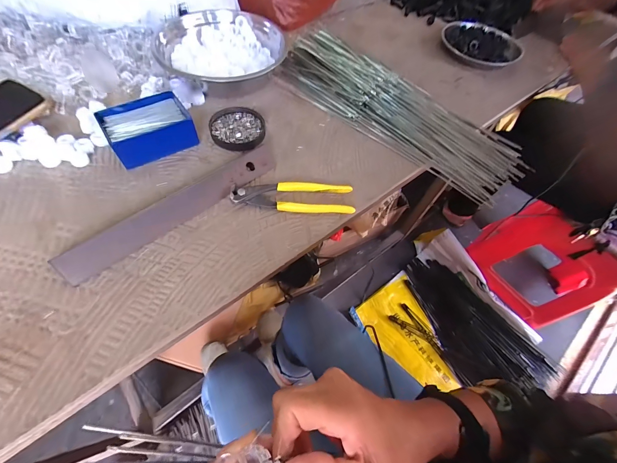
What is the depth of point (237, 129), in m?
0.434
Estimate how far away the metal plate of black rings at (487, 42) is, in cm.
65.8
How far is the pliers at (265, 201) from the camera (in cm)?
37.8
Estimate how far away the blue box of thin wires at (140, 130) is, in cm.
40.5
